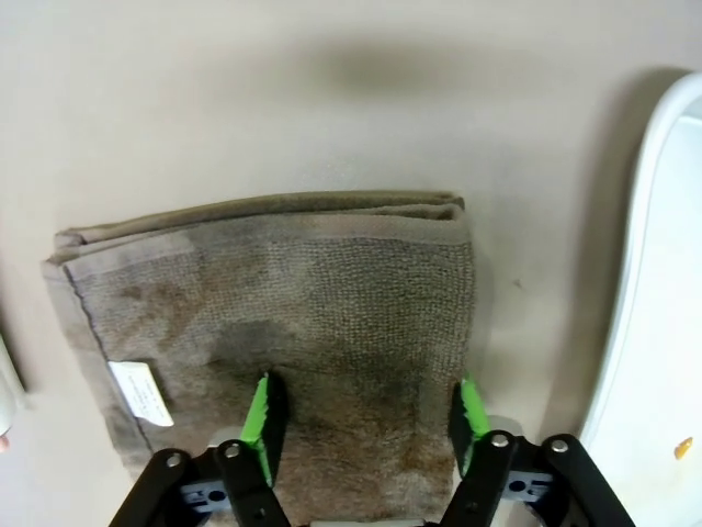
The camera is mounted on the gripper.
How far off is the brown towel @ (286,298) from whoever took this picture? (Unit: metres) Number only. 0.125
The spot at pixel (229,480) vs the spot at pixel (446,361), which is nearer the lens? spot at pixel (229,480)
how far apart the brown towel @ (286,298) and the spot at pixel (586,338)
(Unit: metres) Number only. 0.121
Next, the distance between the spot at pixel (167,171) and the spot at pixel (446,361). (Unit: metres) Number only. 0.120
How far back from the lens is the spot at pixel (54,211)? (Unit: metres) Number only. 0.136
